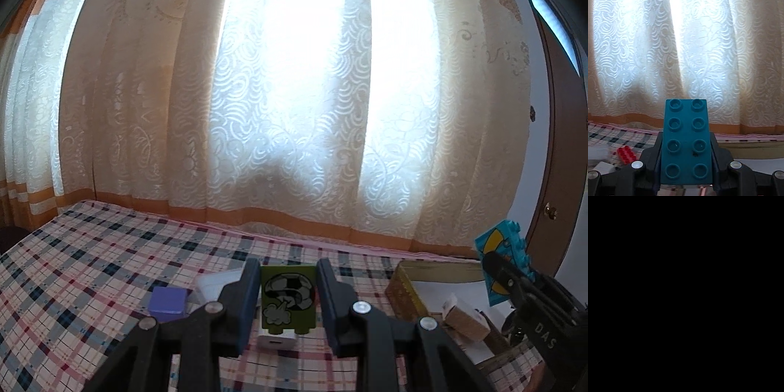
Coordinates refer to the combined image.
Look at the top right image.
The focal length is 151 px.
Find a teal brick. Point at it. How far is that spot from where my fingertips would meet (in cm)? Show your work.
Where the fingertips would meet: at (686, 138), depth ≈ 12.9 cm
Teal brick: at (686, 141), depth ≈ 9.3 cm
Ahead = object depth − fingertip depth = 9.3 − 12.9 = -3.6 cm
Right of the fingertips ≈ 0.0 cm
Down from the fingertips ≈ -0.8 cm
Distance = √(ahead² + right² + down²) = √((-3.6)² + 0.0² + (-0.8)²) = 3.7 cm
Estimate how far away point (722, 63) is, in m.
0.332
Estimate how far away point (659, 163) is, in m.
0.083
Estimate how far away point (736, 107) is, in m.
0.366
